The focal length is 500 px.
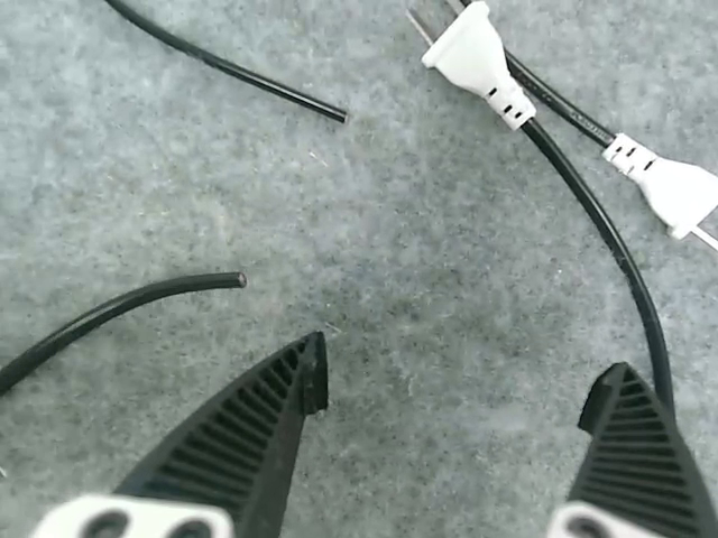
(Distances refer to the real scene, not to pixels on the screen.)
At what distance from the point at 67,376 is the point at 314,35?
12.8 cm

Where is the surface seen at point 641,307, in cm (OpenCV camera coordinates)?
(8.9, 1.2, 16.5)

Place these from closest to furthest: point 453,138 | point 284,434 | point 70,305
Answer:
1. point 284,434
2. point 70,305
3. point 453,138

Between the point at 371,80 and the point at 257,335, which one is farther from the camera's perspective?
the point at 371,80

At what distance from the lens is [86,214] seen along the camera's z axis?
0.484 ft

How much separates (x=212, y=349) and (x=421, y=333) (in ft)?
0.202

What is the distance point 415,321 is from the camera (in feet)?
0.507

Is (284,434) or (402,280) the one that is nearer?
(284,434)

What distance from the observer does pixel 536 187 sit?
169mm

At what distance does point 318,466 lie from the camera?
143mm

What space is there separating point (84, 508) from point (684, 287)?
7.01 inches

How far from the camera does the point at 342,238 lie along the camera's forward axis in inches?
6.16

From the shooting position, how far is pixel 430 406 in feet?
0.493

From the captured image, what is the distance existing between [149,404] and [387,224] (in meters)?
0.086

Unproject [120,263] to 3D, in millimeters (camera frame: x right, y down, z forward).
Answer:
(-71, -2, 146)

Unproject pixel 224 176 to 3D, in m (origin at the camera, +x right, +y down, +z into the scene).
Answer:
(-0.044, -0.029, 0.155)

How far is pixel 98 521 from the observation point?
7.0 cm

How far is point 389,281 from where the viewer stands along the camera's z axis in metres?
0.156

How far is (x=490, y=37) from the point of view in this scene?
160 millimetres

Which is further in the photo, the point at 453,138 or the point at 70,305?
the point at 453,138

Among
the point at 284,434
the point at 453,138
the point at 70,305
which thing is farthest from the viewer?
the point at 453,138

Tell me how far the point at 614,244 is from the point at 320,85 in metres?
0.110

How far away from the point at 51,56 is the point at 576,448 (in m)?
0.201
